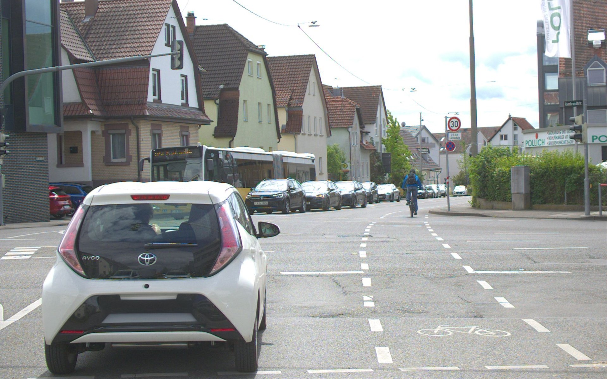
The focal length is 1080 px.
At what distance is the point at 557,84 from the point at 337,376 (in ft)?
226

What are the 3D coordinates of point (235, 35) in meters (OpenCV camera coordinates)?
(-4.25, -9.53, 69.26)

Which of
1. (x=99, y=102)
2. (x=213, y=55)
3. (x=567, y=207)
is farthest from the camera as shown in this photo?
(x=213, y=55)

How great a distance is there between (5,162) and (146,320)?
3125 cm

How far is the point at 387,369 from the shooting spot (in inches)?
342

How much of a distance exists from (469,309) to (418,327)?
6.31 feet

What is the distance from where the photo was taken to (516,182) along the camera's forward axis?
40558 mm

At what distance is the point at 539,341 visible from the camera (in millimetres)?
10235

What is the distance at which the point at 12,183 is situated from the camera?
3790 cm

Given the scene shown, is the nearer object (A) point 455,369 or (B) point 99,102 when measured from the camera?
(A) point 455,369

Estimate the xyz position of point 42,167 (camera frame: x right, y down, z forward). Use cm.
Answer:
(-1030, -70, 4306)

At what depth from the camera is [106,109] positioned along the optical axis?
51308 mm

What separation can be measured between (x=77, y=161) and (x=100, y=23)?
7423mm

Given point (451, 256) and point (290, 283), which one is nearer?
point (290, 283)

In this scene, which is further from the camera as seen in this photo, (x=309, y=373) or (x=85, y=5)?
(x=85, y=5)

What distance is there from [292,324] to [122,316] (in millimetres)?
3765

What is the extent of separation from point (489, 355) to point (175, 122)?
4666 cm

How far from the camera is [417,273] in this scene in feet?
54.7

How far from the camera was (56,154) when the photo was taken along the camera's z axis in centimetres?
4417

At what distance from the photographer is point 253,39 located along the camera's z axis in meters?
70.1

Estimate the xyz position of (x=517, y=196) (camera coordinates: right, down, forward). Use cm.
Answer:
(806, 41, 4034)

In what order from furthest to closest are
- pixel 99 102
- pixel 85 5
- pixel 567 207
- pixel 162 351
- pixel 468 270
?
pixel 85 5 → pixel 99 102 → pixel 567 207 → pixel 468 270 → pixel 162 351

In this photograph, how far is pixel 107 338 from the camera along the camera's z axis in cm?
760
